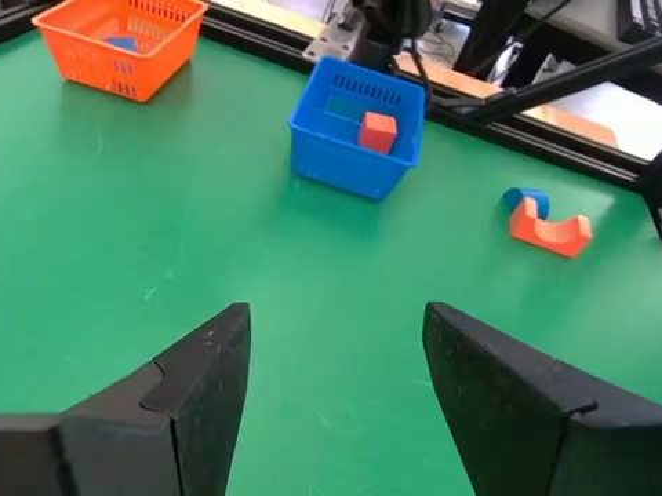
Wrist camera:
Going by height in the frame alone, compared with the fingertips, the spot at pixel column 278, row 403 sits lower.
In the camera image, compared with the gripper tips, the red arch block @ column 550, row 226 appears higher.
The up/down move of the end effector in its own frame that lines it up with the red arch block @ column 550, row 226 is 6.3 cm down.
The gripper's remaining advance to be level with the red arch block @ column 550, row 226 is 30.1 cm.
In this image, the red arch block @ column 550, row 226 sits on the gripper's right.
